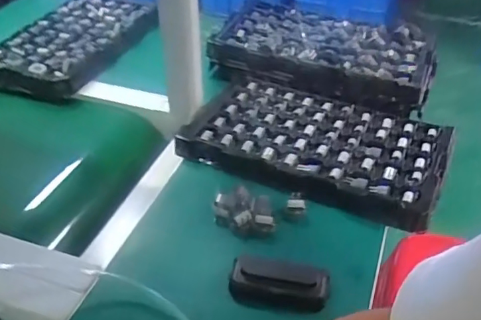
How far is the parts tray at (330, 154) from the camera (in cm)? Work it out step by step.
Edges: (199, 110), (442, 183)
True size: about 37.4 cm
Size in the image = sqrt((442 - 199)^2 + (183 - 110)^2) = 254 px
Focal length: about 510 px
Distance = focal length * true size / size in the image = 510 * 37.4 / 254 = 75.1 cm
